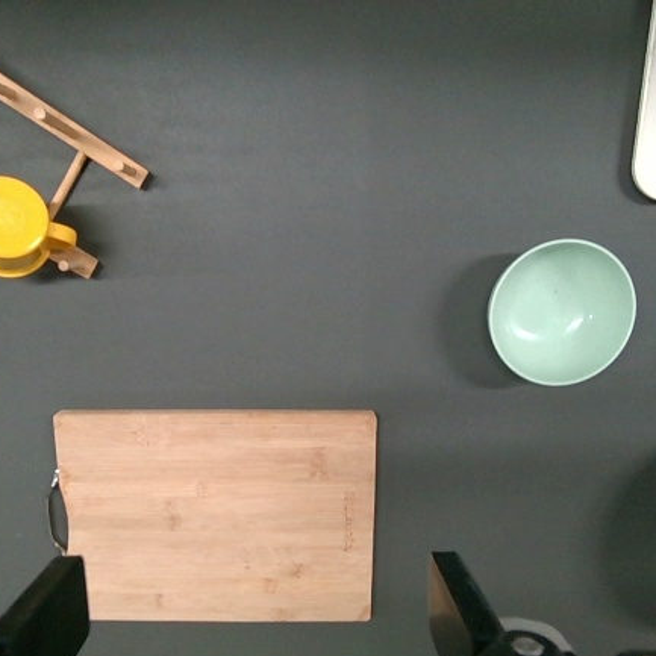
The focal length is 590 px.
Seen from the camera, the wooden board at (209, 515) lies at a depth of 62 centimeters.
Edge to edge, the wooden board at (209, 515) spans 33 centimeters.
